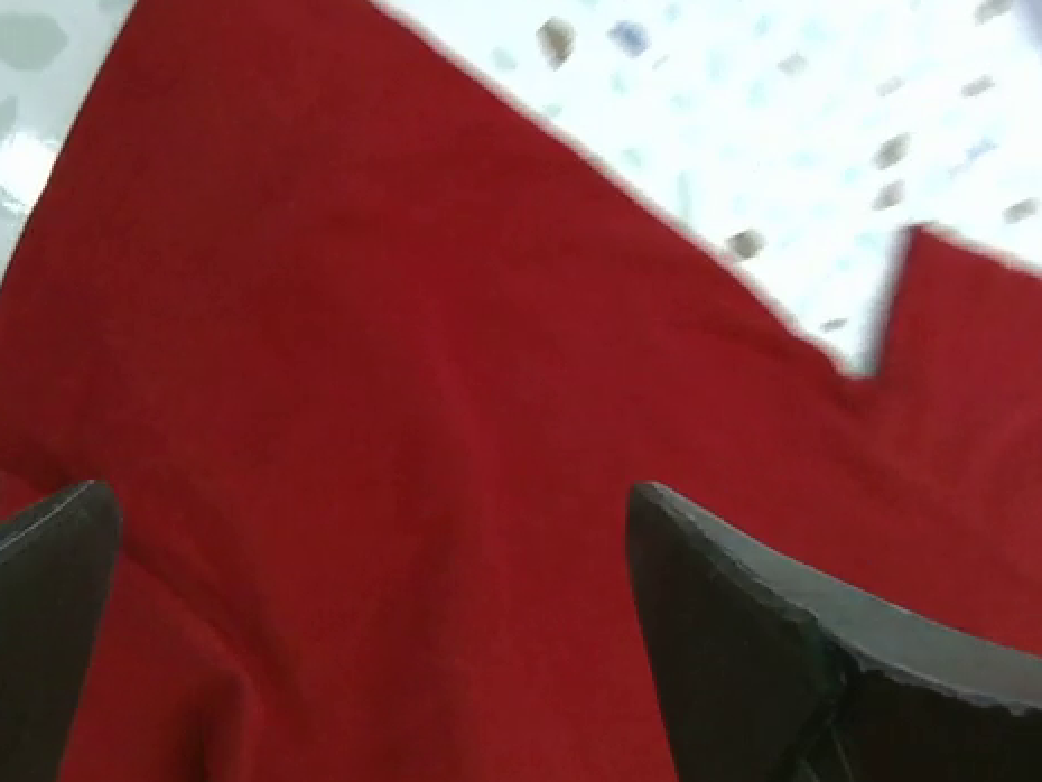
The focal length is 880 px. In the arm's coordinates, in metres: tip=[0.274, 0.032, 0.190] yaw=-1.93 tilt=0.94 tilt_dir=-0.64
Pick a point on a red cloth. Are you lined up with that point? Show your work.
Red cloth: at (373, 355)
Where the gripper would land, going straight down: (204, 445)
Offset right in the image ≈ 0.063 m
Offset up in the image ≈ 0.034 m
Image right, in the arm's axes = (cos(yaw), sin(yaw)) = (cos(-1.93), sin(-1.93)) = (-0.352, -0.936)
Image up, in the arm's axes = (-sin(yaw), cos(yaw)) = (0.936, -0.352)
Move = offset right * image right + offset up * image up = 0.063 * (-0.352, -0.936) + 0.034 * (0.936, -0.352) = (0.010, -0.071) m
Goal = tip + move = (0.274, 0.032) + (0.010, -0.071) = (0.284, -0.039) m
Length of the move = sqrt(0.010^2 + (-0.071)^2) = 0.072 m
Lined up (within 0.02 m)? 0.072 >= 0.02, so no
